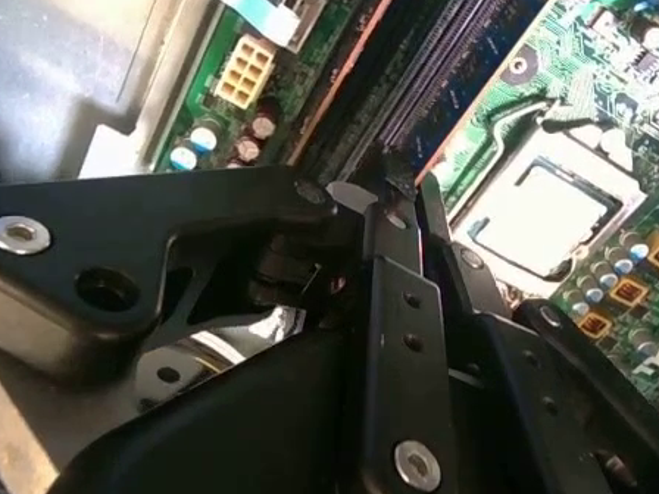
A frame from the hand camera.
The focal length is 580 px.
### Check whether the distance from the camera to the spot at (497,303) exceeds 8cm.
Yes.

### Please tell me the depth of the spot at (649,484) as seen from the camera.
9cm.

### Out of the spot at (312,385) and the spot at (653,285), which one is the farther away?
The spot at (653,285).

